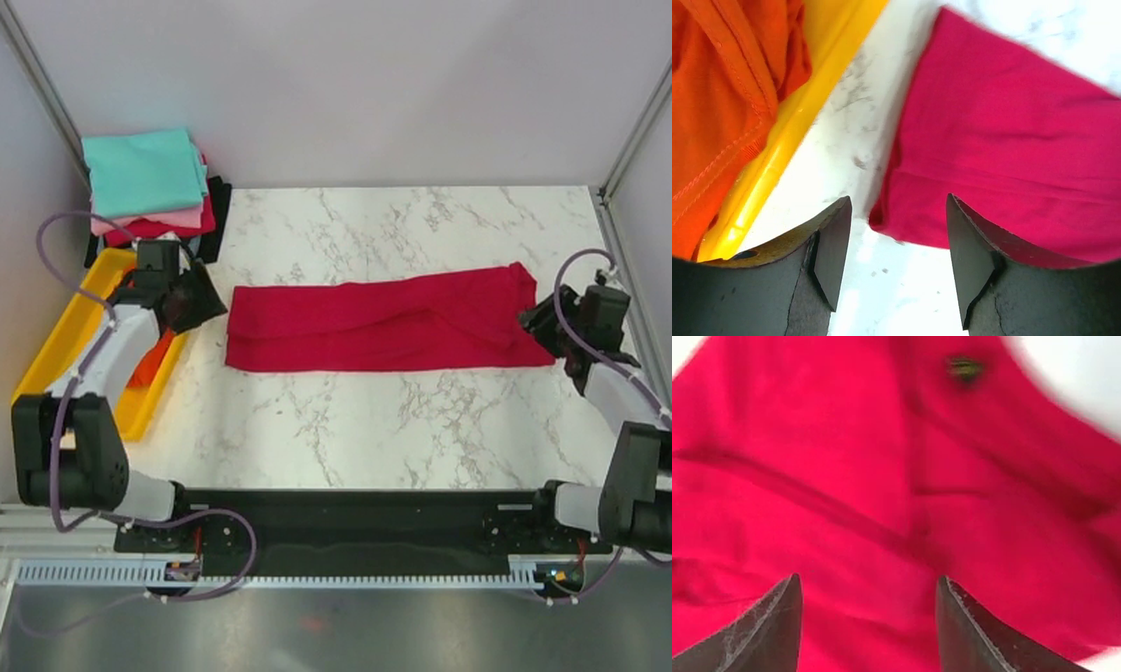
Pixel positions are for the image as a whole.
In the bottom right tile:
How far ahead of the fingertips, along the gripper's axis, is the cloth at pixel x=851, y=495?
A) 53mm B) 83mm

B) 83mm

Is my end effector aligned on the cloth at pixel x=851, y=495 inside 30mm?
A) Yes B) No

B) No

